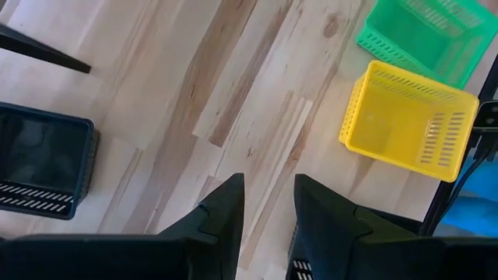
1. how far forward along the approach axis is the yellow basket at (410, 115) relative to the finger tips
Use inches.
10.4
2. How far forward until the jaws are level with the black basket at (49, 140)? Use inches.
8.0
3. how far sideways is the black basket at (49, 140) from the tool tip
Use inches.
left 10.6
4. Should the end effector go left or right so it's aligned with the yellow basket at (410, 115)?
right
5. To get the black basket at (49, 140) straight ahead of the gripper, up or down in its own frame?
down
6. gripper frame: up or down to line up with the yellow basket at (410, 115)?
down
